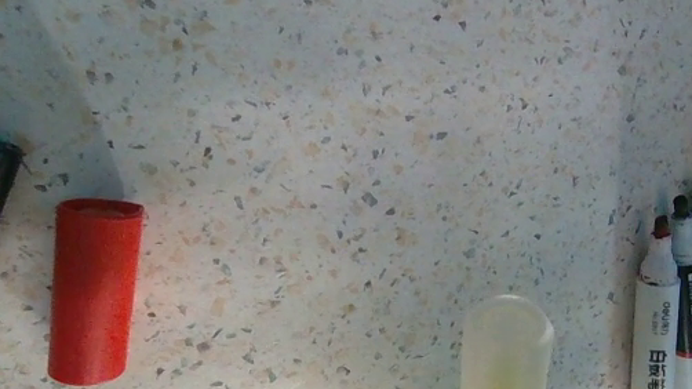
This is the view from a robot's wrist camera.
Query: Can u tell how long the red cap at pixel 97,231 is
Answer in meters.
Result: 0.040 m
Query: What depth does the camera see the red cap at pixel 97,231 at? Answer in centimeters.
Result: 10.8 cm
